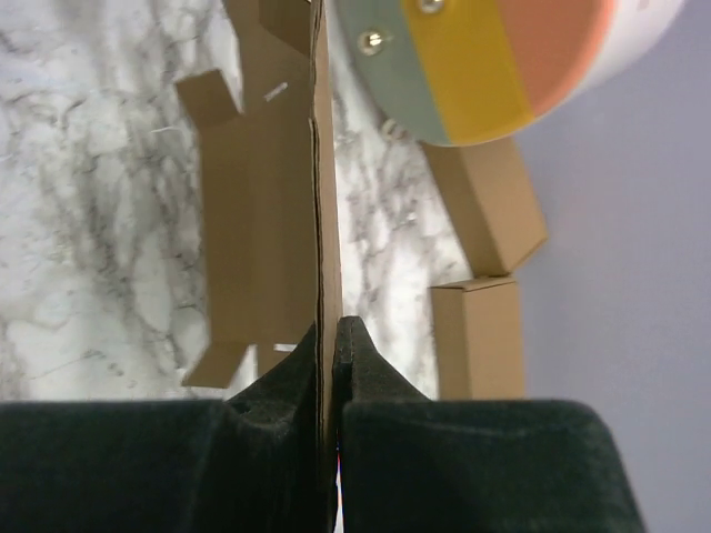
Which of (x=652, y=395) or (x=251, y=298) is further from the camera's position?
(x=652, y=395)

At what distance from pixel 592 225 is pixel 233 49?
42.4cm

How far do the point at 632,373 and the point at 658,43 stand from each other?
34.8cm

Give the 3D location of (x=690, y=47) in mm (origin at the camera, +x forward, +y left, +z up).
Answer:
(425, -327, 217)

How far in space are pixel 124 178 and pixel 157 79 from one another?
0.275 ft

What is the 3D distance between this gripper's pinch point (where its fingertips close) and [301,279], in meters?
0.147

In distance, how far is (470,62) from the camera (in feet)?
1.098

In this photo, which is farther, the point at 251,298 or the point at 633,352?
the point at 633,352

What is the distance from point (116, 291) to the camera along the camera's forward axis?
0.322 metres

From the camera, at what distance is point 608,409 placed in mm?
492

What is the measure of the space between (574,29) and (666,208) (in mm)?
260

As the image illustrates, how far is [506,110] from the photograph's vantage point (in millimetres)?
334

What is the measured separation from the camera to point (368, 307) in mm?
452

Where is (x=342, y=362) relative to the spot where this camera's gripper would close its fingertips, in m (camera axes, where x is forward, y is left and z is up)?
(-0.051, -0.003, -0.003)

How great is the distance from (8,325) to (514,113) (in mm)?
387

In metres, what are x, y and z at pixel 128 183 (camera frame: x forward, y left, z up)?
(0.328, 0.173, 0.064)

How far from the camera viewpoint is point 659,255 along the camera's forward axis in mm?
448

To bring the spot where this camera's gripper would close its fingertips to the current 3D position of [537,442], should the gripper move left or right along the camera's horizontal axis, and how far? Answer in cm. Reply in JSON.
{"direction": "right", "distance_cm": 2.0}

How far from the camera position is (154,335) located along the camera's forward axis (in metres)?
0.337

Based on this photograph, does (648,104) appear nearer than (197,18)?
No

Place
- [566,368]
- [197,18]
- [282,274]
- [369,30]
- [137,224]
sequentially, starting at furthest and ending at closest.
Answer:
[566,368]
[369,30]
[197,18]
[137,224]
[282,274]

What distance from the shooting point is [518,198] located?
0.515 meters

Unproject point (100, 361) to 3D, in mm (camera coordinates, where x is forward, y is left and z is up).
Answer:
(316, 187, -68)

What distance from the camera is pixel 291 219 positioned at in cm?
29.9

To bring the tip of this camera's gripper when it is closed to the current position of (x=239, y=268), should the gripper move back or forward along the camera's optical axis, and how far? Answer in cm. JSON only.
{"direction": "forward", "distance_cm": 16.1}

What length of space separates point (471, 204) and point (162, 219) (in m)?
0.317

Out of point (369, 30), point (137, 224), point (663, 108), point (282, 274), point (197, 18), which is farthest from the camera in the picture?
point (663, 108)
